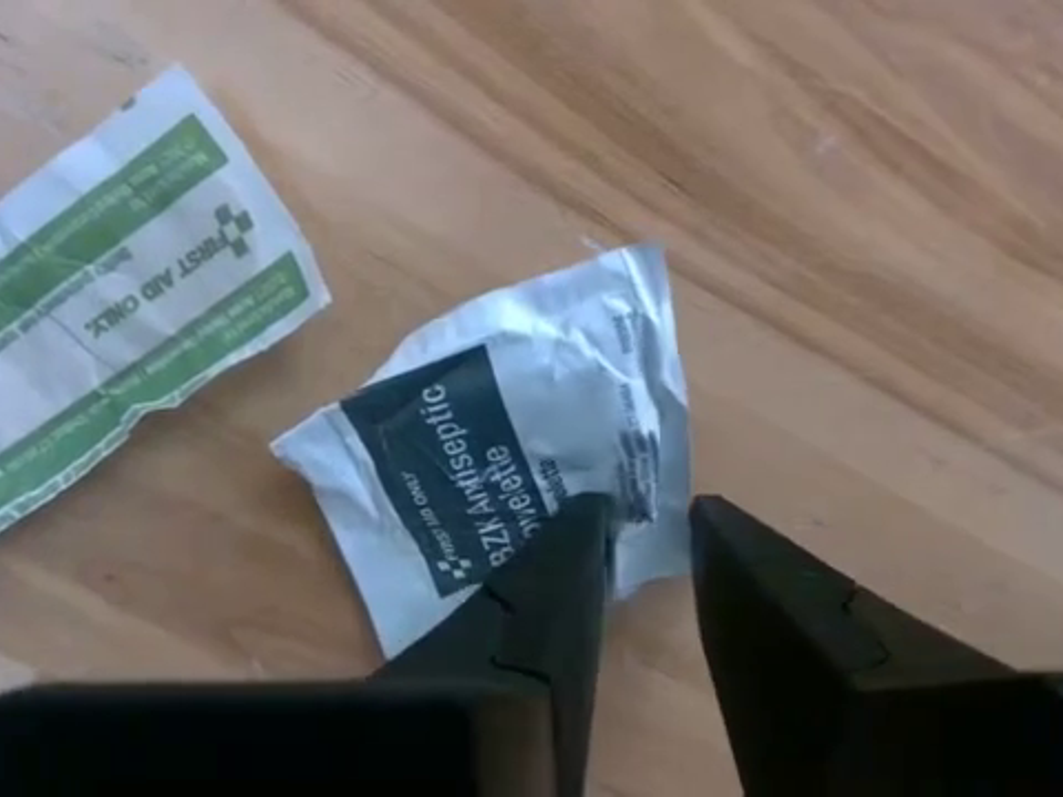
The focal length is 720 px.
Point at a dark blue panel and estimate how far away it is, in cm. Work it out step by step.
Location: (508, 474)
Edge pixels: (390, 502), (515, 436)
Apparent size = sqrt((515 - 390)^2 + (502 - 436)^2) = 141 px
Actual size ≈ 1.9 cm
Distance from the camera = focal length * actual size / apparent size = 720 * 1.9 / 141 = 9.7 cm
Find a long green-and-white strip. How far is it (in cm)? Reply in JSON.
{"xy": [65, 313], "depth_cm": 8.8}
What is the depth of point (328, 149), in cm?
8.6
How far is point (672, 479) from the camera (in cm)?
9.6
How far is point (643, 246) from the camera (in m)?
0.090
